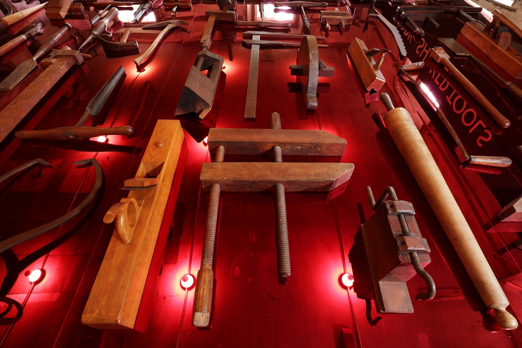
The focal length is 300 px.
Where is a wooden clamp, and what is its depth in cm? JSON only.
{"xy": [261, 183], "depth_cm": 63.8}
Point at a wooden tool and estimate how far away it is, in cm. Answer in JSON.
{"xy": [445, 209], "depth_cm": 61.0}
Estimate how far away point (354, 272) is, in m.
0.594
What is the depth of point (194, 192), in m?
0.699
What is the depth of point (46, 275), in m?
0.580
